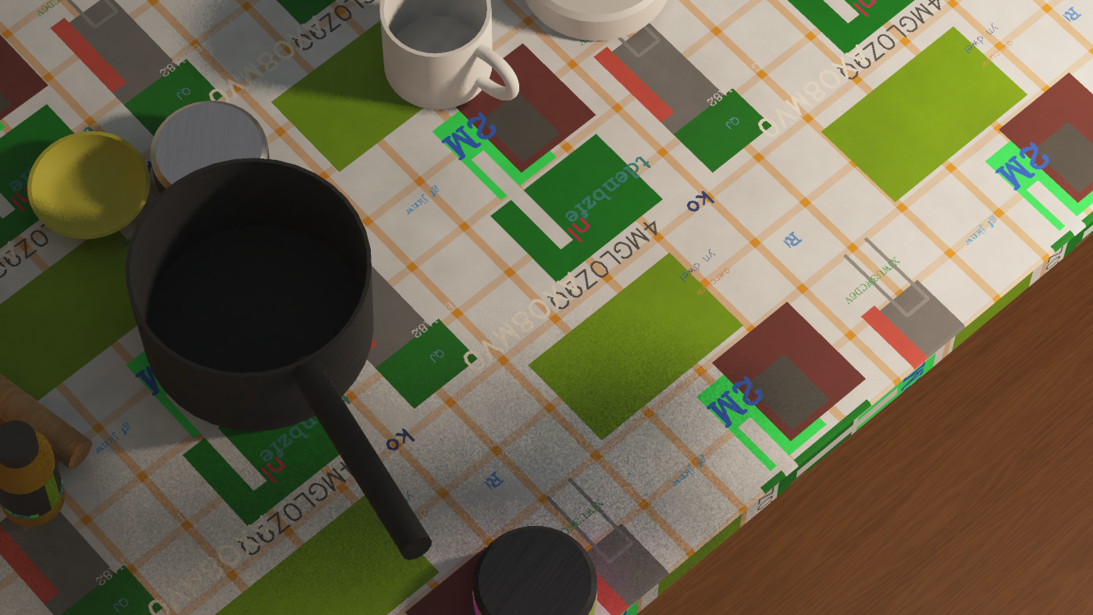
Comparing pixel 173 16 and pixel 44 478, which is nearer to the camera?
pixel 44 478

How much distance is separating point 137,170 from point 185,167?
4.4cm

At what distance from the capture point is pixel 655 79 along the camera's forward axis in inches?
103.03

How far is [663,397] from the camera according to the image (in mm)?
2502

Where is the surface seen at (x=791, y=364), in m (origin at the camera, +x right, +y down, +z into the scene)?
(0.174, 0.041, 2.513)

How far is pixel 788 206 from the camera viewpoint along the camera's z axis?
2.570 m

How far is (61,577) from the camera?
2440mm

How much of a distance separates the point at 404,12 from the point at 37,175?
296mm

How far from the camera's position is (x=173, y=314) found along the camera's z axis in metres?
2.526

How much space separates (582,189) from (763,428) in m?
0.230

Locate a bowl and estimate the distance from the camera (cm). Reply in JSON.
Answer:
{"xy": [88, 185], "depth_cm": 257.2}

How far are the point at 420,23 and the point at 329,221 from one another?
0.200 metres

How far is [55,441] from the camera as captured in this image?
96.83 inches

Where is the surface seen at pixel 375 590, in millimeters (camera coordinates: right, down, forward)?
(-118, 195, 2436)

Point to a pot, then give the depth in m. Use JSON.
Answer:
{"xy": [264, 311], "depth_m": 2.527}

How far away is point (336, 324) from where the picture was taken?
8.275 ft

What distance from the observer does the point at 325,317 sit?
8.283 feet

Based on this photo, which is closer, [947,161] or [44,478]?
[44,478]
